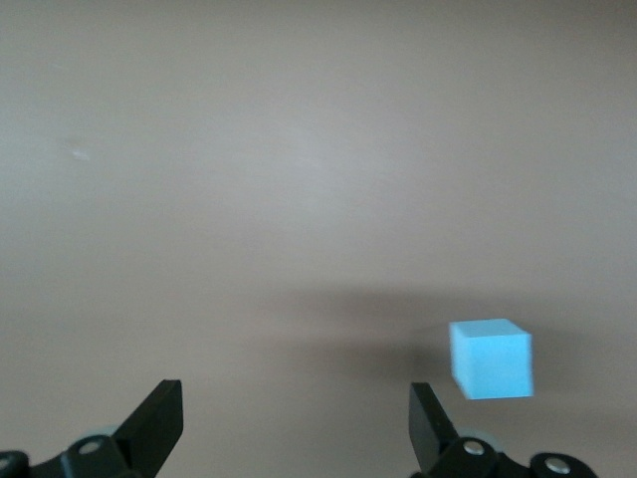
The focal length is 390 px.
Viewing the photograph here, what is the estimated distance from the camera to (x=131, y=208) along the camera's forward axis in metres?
0.45

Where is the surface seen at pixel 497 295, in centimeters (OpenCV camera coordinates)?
(19.2, 5.7, 41.9)

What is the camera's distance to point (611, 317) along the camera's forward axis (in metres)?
0.41

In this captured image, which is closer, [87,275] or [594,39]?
[594,39]

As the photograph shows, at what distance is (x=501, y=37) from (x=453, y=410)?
0.41 metres

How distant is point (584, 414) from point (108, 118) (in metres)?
0.63

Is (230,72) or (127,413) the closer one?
(230,72)

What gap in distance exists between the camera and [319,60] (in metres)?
0.41

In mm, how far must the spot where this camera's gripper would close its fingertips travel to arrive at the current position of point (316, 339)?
283

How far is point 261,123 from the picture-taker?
42.7 cm

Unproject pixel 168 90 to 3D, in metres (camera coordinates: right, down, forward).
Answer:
(-0.173, -0.173, 0.433)

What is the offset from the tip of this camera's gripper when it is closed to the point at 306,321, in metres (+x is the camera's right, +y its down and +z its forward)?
(-0.007, 0.027, 0.278)

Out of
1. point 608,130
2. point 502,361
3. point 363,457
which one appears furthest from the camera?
point 363,457

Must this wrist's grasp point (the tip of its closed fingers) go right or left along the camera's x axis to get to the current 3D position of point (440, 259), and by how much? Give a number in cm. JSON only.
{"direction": "right", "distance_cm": 14.0}

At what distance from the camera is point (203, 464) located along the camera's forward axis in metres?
0.47

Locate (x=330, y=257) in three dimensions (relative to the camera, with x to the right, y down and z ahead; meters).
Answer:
(0.010, 0.016, 0.434)

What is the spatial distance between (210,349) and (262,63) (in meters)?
0.33

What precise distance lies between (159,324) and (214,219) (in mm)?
144

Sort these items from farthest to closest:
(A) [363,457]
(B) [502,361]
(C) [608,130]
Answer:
(A) [363,457] > (C) [608,130] > (B) [502,361]

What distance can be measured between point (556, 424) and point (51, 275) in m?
0.61

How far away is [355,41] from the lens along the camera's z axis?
0.41 metres

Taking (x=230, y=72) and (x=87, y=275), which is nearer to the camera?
(x=230, y=72)

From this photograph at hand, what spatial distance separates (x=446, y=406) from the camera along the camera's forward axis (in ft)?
1.43

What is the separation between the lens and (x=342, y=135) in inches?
16.56

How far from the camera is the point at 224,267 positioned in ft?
1.46

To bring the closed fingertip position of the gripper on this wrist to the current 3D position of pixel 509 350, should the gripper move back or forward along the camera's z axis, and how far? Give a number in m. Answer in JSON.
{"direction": "forward", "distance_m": 0.201}

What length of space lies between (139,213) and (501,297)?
0.42m
